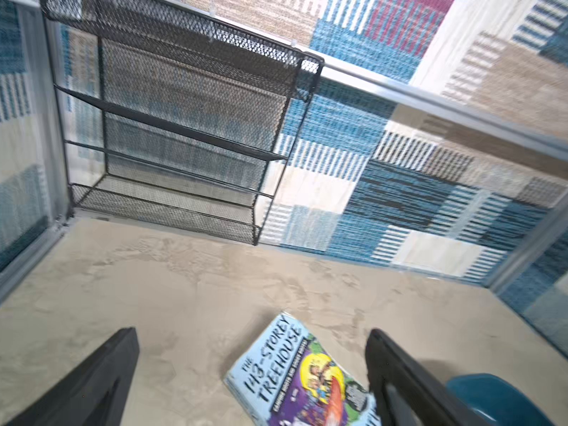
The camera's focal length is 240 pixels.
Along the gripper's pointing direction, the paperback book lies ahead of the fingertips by 135 millimeters.
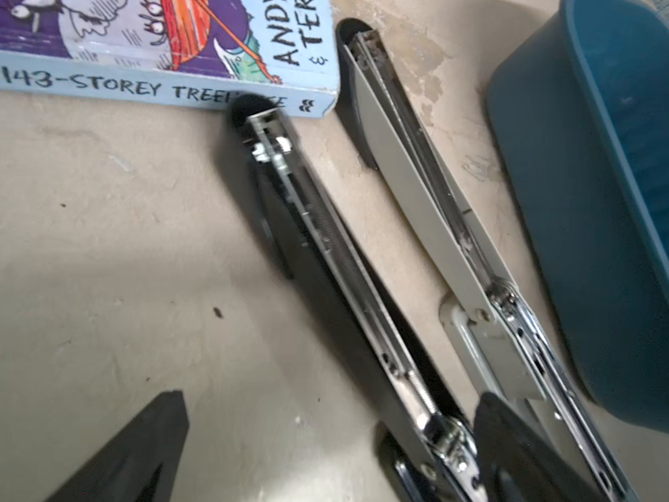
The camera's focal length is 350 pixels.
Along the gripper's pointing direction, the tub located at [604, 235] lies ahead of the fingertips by 86 millimeters.
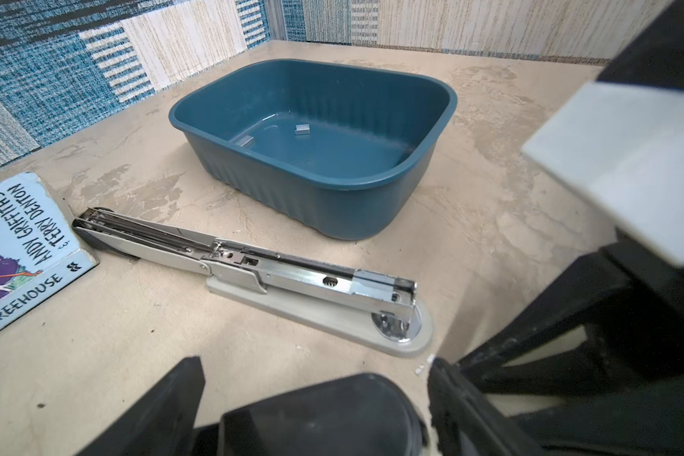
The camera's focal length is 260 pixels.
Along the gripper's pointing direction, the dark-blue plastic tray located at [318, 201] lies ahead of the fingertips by 101 millimeters.
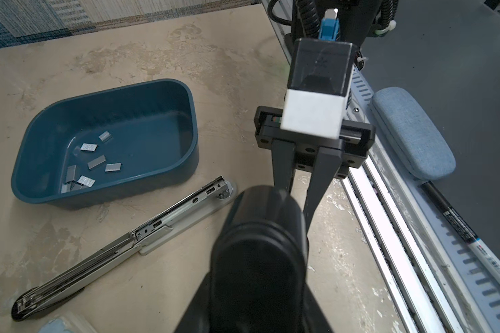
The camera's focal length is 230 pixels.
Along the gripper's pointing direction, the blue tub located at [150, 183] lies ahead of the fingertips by 207 millimeters.
